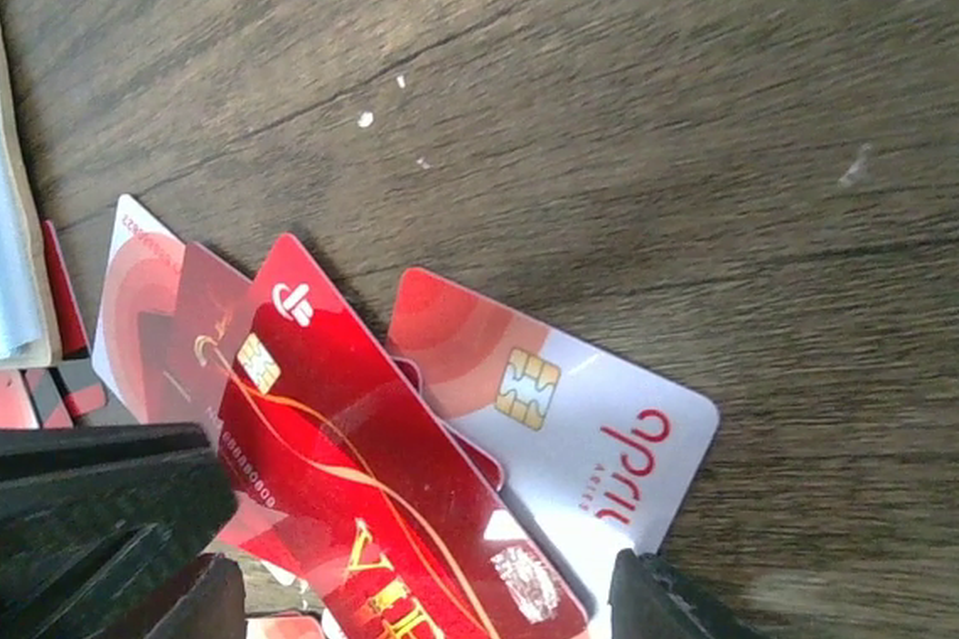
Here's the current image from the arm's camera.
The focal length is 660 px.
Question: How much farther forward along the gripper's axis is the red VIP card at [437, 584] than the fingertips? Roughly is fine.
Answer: 2 cm

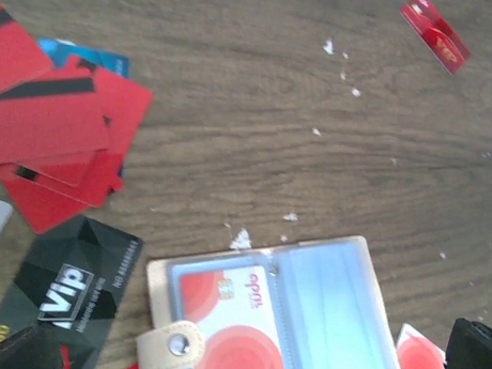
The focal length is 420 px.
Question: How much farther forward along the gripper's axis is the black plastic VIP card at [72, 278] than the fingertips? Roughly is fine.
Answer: 11 cm

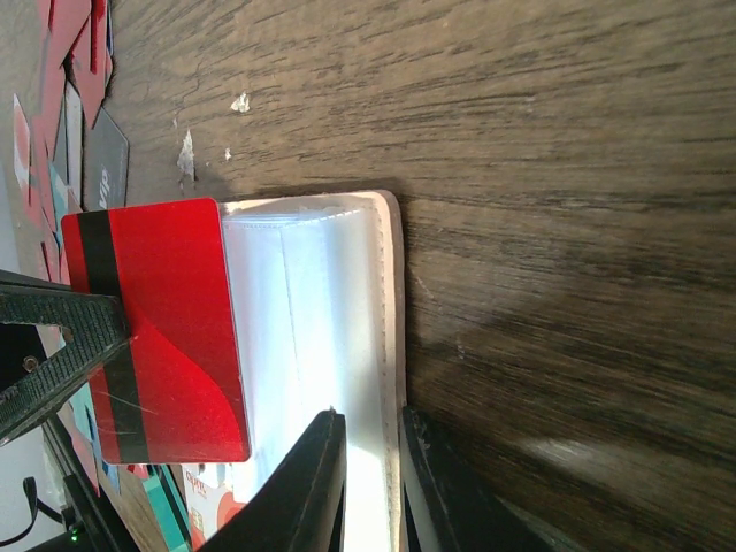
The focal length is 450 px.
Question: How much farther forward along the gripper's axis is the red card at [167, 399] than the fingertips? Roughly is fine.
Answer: 4 cm

